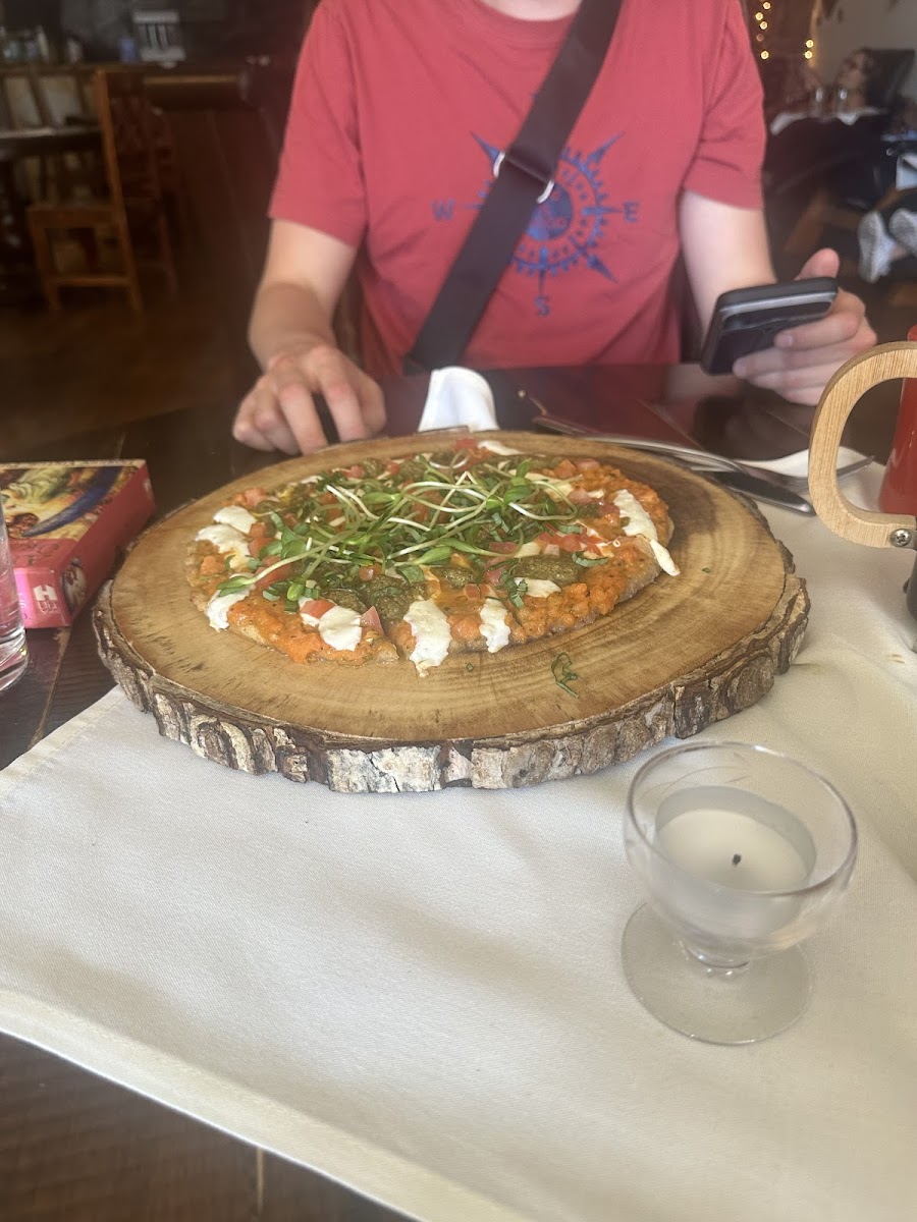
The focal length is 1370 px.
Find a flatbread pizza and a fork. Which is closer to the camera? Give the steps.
Flatbread pizza: pixel (428, 555), depth ~ 69.8 cm
Fork: pixel (697, 456), depth ~ 81.9 cm
Depths: 69.8 < 81.9
Closer: flatbread pizza
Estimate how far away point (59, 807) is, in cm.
61.0
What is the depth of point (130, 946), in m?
0.55
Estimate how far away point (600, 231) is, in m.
1.10
